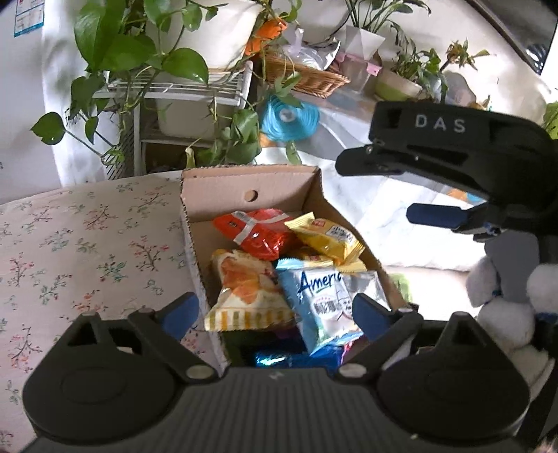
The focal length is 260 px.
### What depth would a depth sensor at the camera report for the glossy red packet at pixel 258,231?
27.6 cm

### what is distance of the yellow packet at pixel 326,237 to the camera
26.5 cm

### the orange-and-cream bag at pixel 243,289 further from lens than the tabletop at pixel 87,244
no

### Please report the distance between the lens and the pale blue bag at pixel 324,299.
19.4 cm

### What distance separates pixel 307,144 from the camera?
47.4 cm

